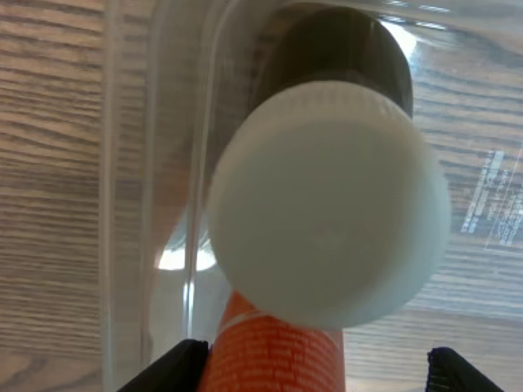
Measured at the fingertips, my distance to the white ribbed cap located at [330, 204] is 2.2 inches.
